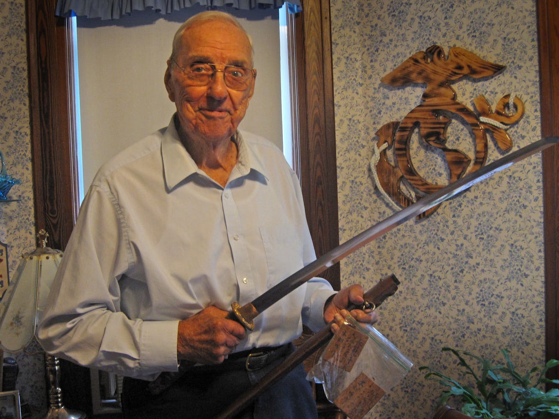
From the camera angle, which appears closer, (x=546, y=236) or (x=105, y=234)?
(x=105, y=234)

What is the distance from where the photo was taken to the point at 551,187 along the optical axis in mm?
2327

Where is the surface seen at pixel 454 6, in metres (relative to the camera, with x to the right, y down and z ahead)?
(0.83, -0.96, 2.48)

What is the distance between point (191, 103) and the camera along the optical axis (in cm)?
127

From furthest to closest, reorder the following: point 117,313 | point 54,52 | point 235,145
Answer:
point 54,52 → point 235,145 → point 117,313

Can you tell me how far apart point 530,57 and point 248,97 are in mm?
1604

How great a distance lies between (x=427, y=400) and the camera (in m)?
2.60

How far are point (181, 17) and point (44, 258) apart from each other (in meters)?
1.34

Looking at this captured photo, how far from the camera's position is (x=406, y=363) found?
112cm

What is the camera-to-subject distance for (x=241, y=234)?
1.29 meters

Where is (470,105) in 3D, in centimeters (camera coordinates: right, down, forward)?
(90, -49, 246)

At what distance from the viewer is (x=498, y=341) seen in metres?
2.44

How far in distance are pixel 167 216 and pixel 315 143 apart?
1490 millimetres

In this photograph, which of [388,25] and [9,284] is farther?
[388,25]

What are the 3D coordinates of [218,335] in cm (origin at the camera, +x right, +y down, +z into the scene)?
(-13, 27, 110)

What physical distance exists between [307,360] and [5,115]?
1.79 meters

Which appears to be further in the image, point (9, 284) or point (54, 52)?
point (54, 52)

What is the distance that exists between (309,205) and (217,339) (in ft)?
5.14

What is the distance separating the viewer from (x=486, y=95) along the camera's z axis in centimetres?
244

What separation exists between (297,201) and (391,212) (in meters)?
1.22

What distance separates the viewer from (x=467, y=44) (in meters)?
2.46

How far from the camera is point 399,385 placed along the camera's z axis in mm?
2648

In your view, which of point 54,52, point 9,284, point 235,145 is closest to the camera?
point 235,145
